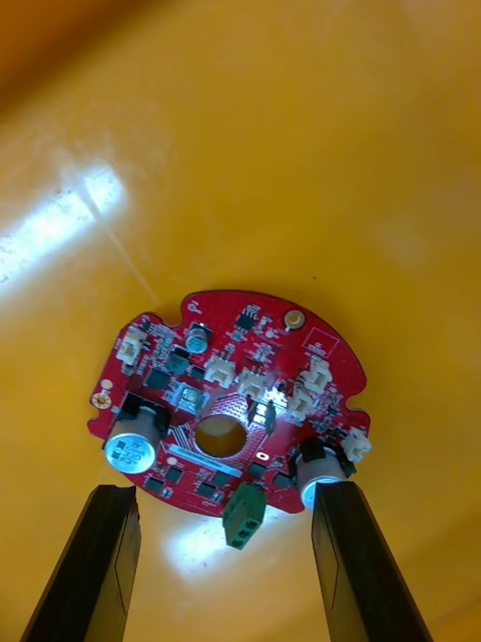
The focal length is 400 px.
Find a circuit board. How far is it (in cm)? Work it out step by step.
Pixel: (281, 375)
Opposite edges: (111, 350), (308, 437)
Size in pixels = √((308 − 111)² + (437 − 350)²) = 215 px
Actual size ≈ 7.2 cm
Distance = focal length × actual size / size in pixels = 400 × 7.2 / 215 = 13.4 cm
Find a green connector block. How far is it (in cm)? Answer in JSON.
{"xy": [246, 509], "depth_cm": 13.4}
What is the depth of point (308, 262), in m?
0.132
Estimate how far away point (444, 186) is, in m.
0.128
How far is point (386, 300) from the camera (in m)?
0.136
